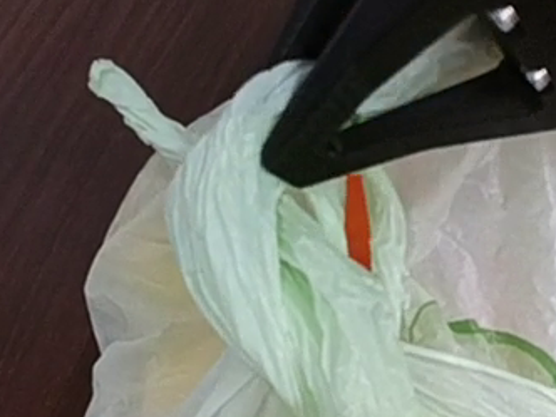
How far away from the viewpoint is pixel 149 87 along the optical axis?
327 millimetres

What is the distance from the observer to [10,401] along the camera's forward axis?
276 mm

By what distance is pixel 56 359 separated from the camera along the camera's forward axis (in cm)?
28.0

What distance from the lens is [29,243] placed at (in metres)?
0.30

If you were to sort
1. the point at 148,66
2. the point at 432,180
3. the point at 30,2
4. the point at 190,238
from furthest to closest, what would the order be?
the point at 30,2, the point at 148,66, the point at 432,180, the point at 190,238

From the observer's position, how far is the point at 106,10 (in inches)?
13.96

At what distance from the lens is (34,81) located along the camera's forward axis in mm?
344

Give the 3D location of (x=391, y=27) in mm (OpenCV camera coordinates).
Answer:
(20, -32, 96)

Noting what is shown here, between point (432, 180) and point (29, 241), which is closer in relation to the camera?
point (432, 180)

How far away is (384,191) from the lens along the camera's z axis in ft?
0.46

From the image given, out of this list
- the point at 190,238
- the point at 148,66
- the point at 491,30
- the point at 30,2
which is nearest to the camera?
the point at 491,30

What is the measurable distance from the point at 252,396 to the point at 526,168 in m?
0.11

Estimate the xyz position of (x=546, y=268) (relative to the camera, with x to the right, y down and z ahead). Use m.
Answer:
(0.083, 0.019, 0.160)

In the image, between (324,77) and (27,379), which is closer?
(324,77)

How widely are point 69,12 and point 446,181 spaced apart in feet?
1.02

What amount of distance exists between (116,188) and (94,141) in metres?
0.04

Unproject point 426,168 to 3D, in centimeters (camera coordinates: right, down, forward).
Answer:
(4.1, -1.1, 15.1)

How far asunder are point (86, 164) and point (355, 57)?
24.6cm

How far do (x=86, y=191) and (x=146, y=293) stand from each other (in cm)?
11.3

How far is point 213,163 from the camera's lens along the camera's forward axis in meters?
0.12

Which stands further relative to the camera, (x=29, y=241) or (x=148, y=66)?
(x=148, y=66)

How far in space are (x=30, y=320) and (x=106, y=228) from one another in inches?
2.65

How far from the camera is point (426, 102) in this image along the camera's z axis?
121mm
